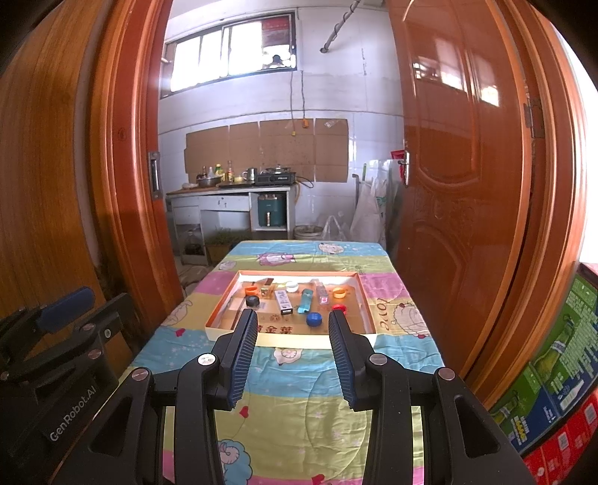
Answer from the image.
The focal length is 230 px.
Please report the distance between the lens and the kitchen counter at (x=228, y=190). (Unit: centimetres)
roughly 182.7 cm

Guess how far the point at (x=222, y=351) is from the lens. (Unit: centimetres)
roughly 8.5 cm

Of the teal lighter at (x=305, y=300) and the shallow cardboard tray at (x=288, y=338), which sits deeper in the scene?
the teal lighter

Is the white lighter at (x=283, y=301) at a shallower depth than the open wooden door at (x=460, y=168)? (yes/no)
yes

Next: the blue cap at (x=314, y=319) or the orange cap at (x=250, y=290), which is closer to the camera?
the blue cap

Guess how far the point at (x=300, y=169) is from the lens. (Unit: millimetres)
roughly 2206 mm

